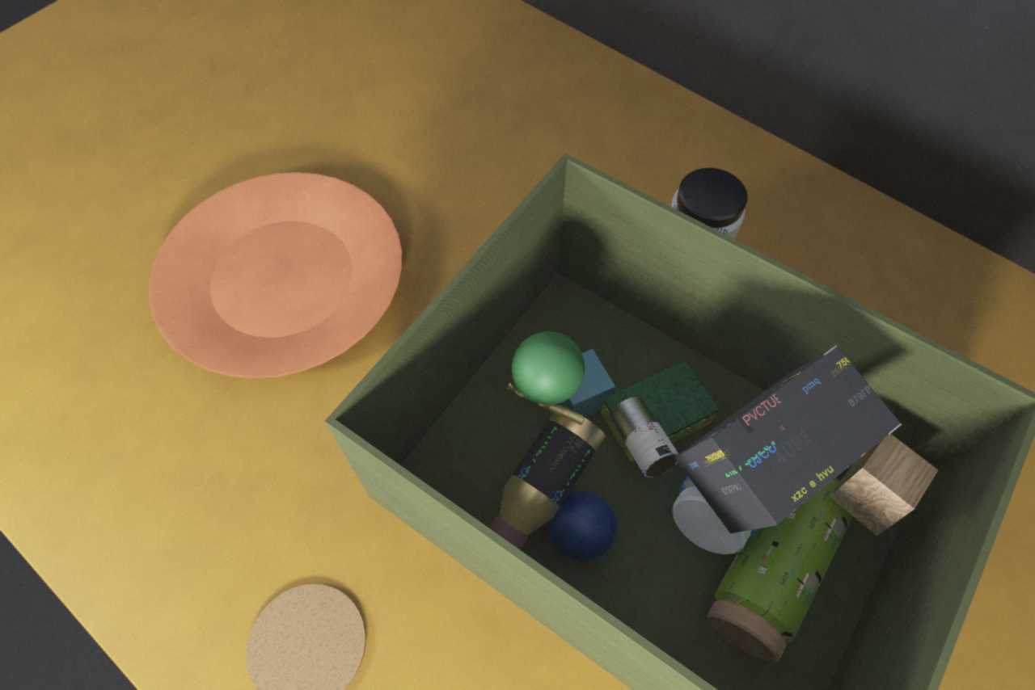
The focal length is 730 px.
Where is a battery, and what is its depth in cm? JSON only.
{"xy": [644, 436], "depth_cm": 59.5}
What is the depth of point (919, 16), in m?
0.660
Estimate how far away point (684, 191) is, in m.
0.631
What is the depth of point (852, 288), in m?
0.752
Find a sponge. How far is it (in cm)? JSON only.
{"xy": [668, 402], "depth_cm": 65.1}
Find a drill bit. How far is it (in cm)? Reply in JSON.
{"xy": [555, 409], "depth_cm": 57.4}
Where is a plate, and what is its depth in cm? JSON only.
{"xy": [275, 275], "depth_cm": 75.5}
